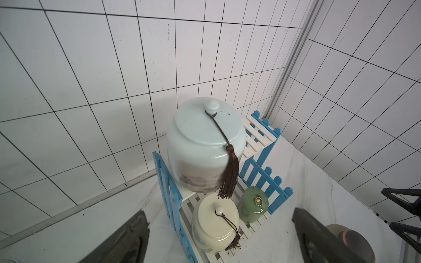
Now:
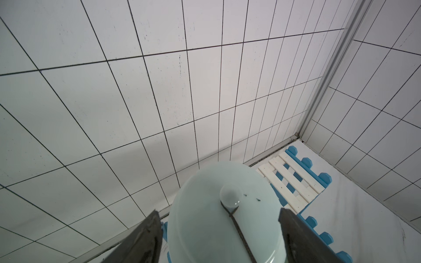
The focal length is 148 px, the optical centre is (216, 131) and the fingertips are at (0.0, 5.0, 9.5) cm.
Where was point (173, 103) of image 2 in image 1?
[159, 66]
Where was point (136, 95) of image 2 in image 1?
[128, 52]
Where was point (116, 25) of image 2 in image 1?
out of view
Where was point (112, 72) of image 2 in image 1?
[109, 26]
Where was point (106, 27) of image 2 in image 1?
out of view
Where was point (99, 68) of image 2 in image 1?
[98, 19]
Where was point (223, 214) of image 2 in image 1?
[206, 117]
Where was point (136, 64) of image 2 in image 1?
[131, 22]
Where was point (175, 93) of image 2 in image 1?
[162, 58]
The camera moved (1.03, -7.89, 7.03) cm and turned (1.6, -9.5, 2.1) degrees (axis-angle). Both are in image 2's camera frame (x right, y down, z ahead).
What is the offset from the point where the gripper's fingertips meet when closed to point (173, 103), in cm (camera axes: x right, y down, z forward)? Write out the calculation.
Same point in image 1: (159, 66)
Lens distortion: small, but non-square pixels can throw off triangulation
Depth ≈ 31.9 cm
Right of the camera ≈ -9.4 cm
Down from the camera ≈ -5.8 cm
From the fingertips = (right, down, depth) - fingertips = (-9.4, -5.8, 31.9) - (0.0, 5.0, 9.5) = (-9.4, -10.8, 22.4) cm
If I closed now, would that point be between the fingertips? no
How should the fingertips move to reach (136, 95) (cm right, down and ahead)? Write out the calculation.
Same point in image 1: (128, 52)
Lens distortion: small, but non-square pixels can throw off triangulation
Depth ≈ 27.2 cm
Right of the camera ≈ -14.8 cm
Down from the camera ≈ -6.3 cm
From the fingertips = (right, down, depth) - fingertips = (-14.8, -6.3, 27.2) - (0.0, 5.0, 9.5) = (-14.8, -11.3, 17.7) cm
If I closed now, would that point be between the fingertips? no
